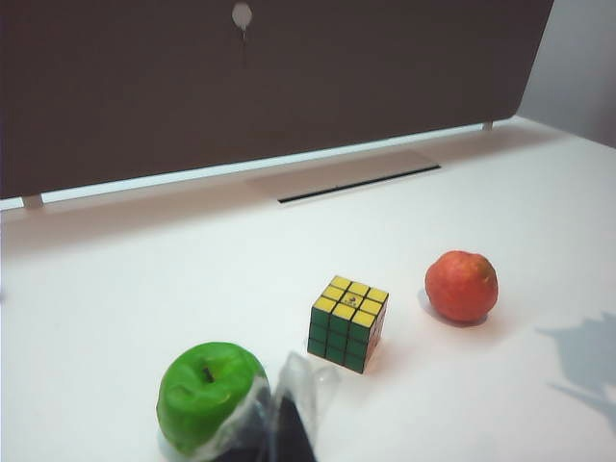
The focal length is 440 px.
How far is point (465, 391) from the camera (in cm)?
39.5
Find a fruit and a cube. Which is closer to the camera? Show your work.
Fruit: at (460, 279), depth ≈ 44.3 cm
Cube: at (347, 313), depth ≈ 38.7 cm
Comparison: 38.7 < 44.3
Answer: cube
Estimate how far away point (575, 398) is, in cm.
39.7
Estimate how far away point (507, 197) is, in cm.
76.9
